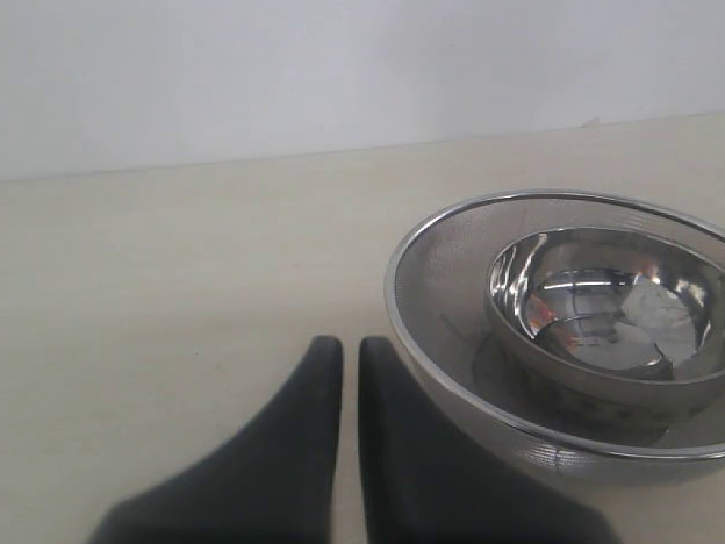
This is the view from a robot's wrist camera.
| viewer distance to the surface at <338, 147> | 0.657 m |
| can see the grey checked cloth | no |
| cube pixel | no cube visible |
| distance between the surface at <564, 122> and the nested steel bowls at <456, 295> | 0.399 m |
